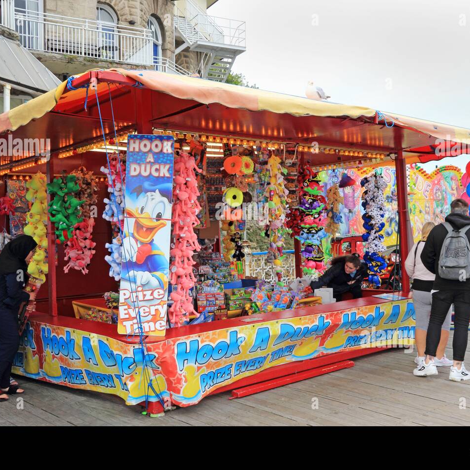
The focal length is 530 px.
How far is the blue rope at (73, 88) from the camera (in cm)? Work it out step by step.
Edge pixels: (79, 75), (85, 108)
Real size ≈ 22.4 cm
Apparent size = √((85 - 79)² + (108 - 75)²) = 34 px
Depth = focal length · real size / apparent size = 530 · 22.4 / 34 = 349.2 cm
